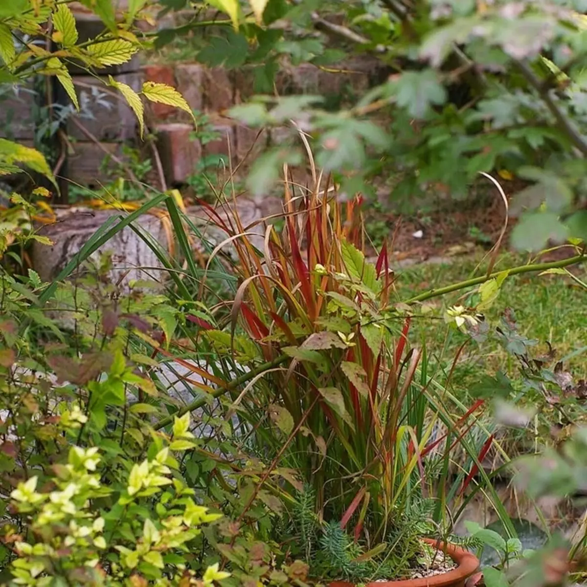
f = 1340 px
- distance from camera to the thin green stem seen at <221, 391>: 2.02 m
